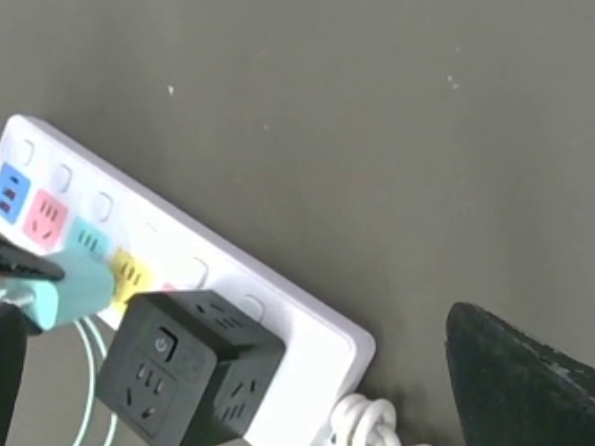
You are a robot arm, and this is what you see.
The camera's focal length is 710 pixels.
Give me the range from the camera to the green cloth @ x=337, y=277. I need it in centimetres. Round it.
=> I'd need a view that shows the green cloth, and this one doesn't.
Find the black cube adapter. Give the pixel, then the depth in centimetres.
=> x=198, y=367, 31cm
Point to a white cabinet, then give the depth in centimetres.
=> No white cabinet in view, so I can't say.
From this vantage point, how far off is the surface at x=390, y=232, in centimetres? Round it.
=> The camera sees the surface at x=390, y=232 at a depth of 37cm.
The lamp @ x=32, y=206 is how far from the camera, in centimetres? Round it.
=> This photo doesn't show any lamp.
